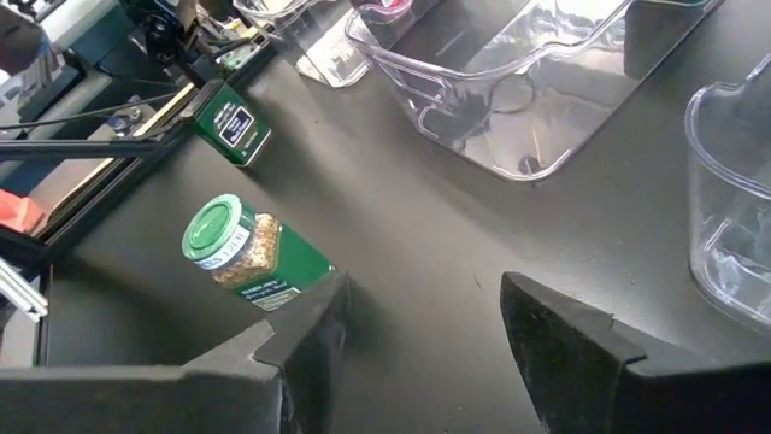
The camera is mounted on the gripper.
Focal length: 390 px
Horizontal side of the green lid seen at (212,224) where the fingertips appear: right
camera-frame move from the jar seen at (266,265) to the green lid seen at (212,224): 0.03 m left, 0.03 m up and 0.01 m back
